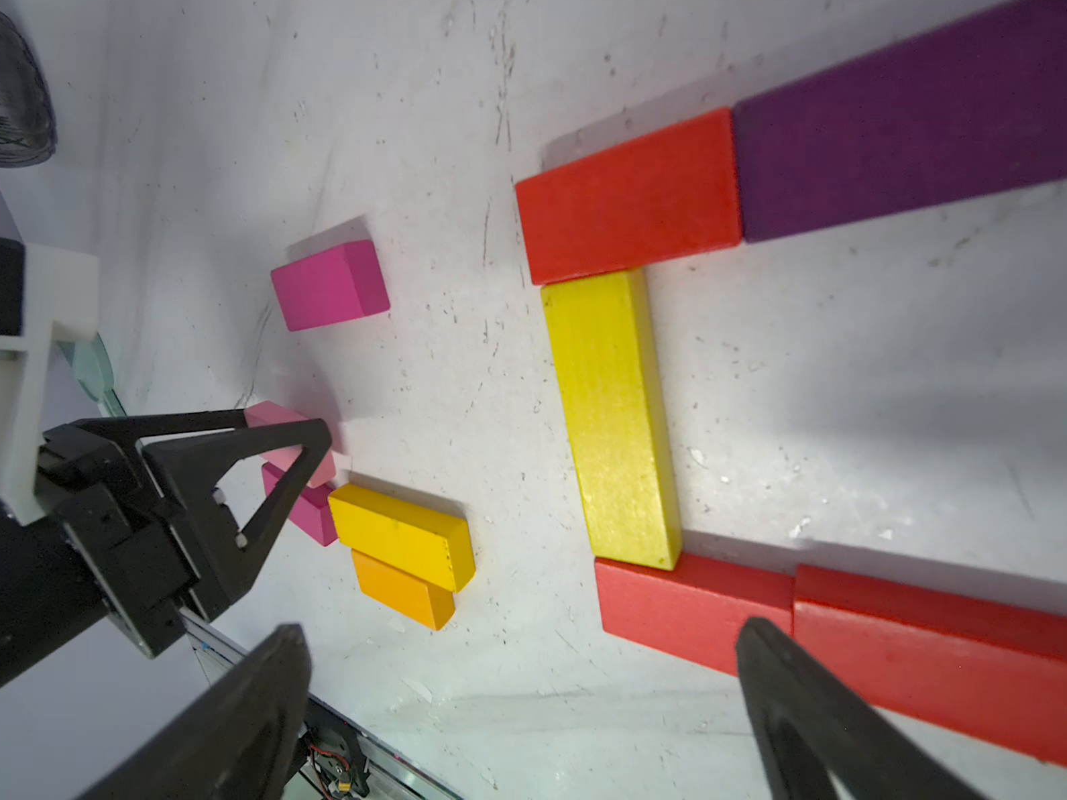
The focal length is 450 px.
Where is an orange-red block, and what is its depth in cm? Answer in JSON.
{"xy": [631, 197], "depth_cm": 11.6}
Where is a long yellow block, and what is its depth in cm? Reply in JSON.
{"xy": [614, 420], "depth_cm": 13.9}
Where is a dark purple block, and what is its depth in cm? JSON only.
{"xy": [941, 113], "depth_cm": 8.2}
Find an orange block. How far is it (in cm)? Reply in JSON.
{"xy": [401, 587], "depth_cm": 23.9}
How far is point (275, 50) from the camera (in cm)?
18.9
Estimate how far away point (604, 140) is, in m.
0.129
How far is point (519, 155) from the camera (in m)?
0.145
